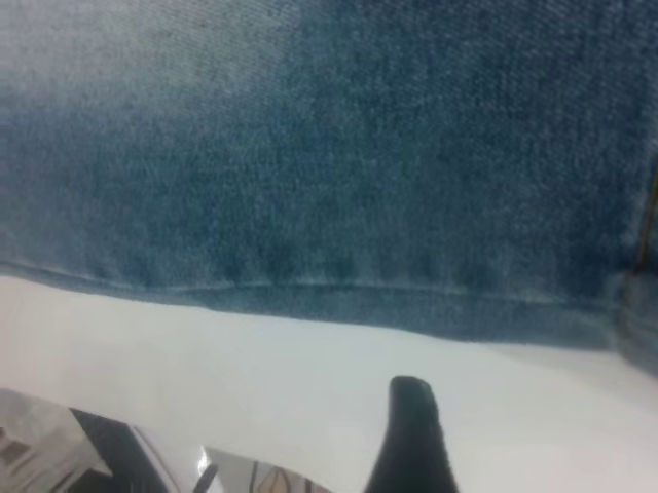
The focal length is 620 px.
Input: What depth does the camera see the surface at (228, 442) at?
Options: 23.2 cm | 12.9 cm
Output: 23.2 cm
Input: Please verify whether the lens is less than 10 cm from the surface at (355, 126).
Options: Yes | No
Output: No
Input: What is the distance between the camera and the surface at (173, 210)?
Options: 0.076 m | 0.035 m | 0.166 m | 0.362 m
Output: 0.166 m
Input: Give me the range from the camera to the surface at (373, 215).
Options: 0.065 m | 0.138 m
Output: 0.138 m
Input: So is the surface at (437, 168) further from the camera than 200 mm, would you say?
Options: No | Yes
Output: No
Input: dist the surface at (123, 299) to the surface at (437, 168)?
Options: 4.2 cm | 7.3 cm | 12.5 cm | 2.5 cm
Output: 12.5 cm
